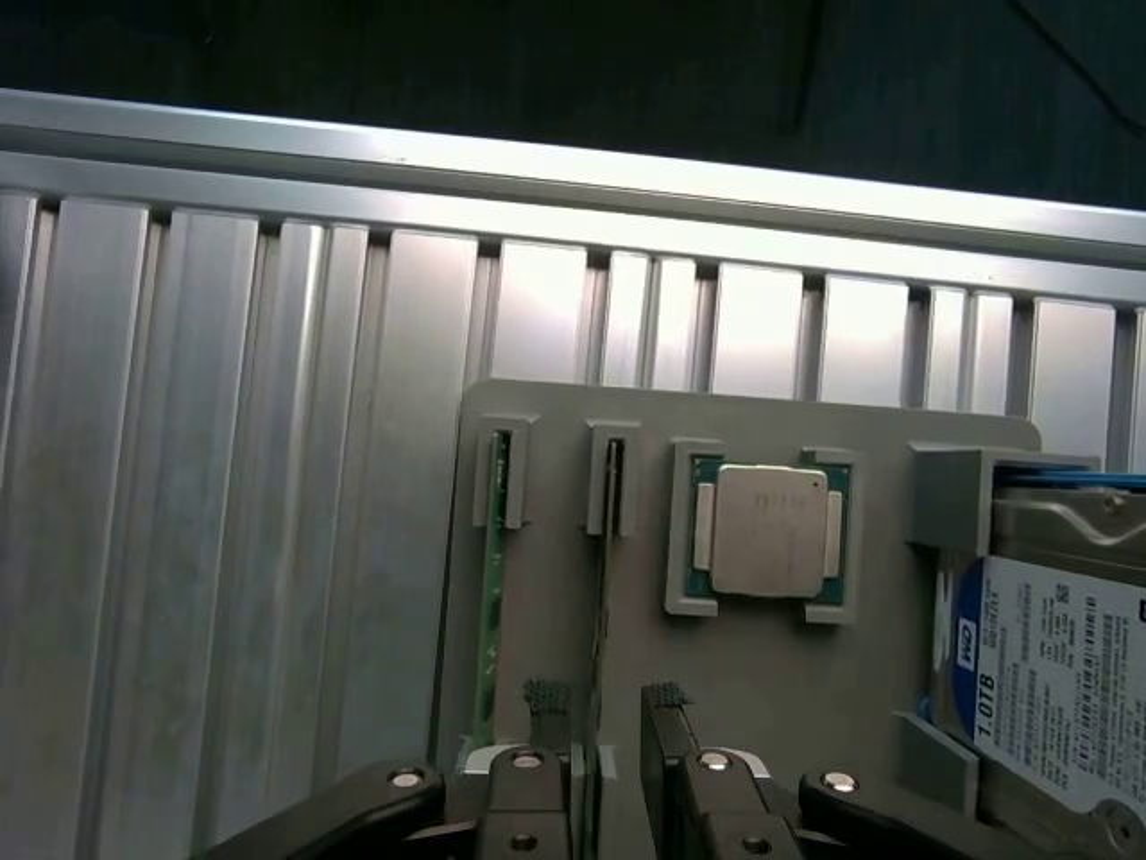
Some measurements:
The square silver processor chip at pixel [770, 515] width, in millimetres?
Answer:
38 mm
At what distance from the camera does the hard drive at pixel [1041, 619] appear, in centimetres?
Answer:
18.9 cm
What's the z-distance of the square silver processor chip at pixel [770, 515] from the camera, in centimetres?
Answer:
23.3 cm
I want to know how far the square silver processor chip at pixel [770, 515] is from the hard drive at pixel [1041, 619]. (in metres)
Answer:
0.079 m
